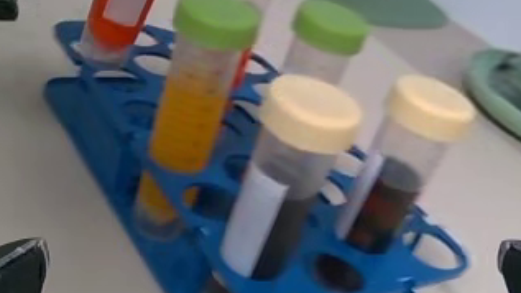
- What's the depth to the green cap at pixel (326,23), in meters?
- About 0.30 meters.
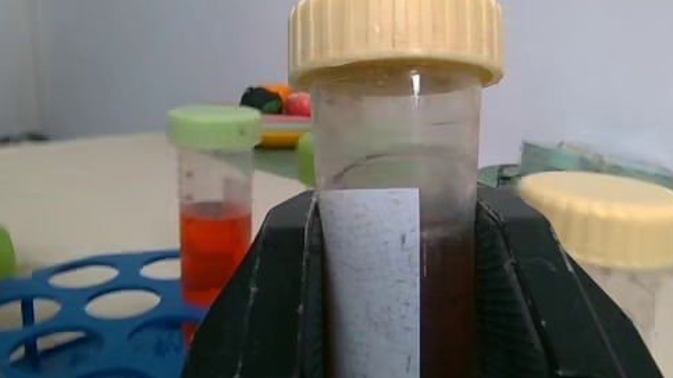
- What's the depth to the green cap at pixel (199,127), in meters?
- About 0.21 meters.
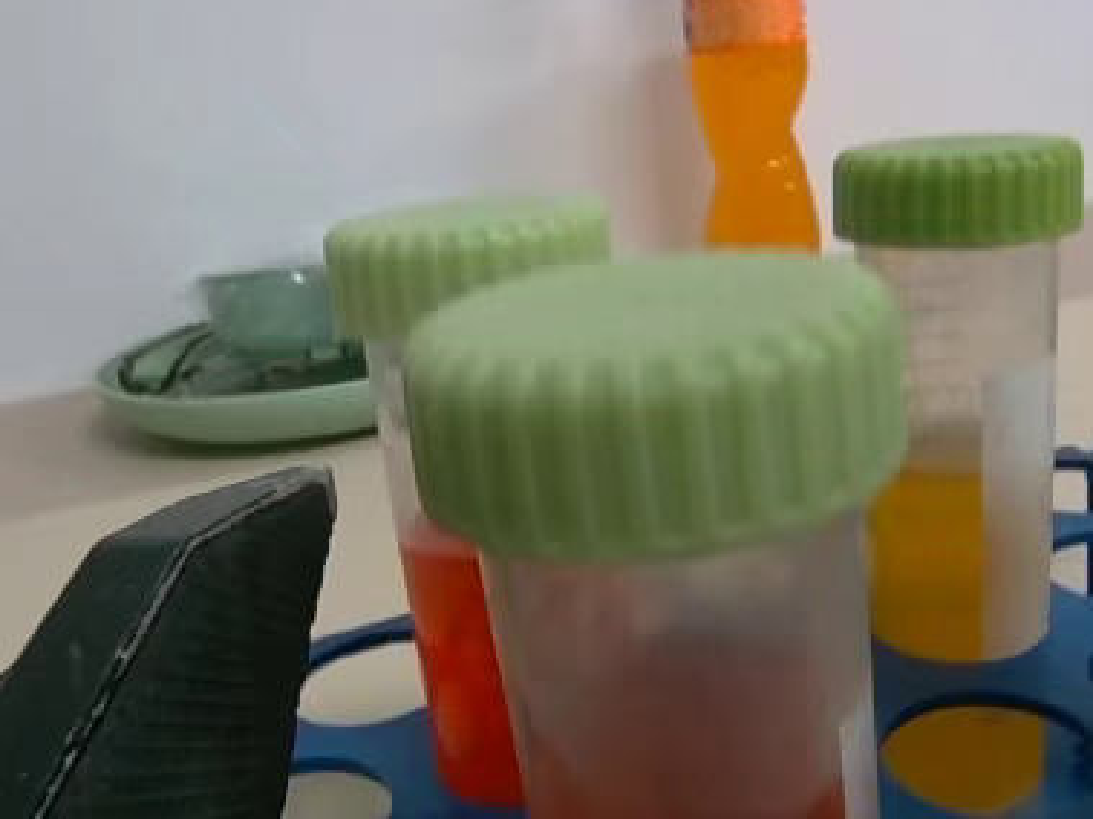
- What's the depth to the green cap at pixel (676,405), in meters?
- About 0.07 meters.
